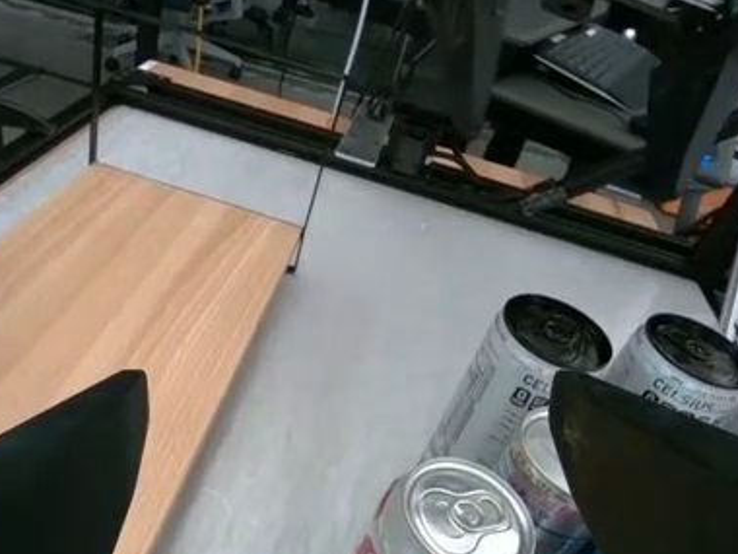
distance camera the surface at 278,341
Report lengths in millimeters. Around 483 mm.
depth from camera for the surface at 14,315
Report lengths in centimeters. Roughly 36.2 cm from the viewpoint.
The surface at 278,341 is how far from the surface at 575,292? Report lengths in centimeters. roughly 34.1 cm
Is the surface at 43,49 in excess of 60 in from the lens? yes
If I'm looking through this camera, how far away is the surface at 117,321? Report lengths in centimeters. About 38.5 cm.
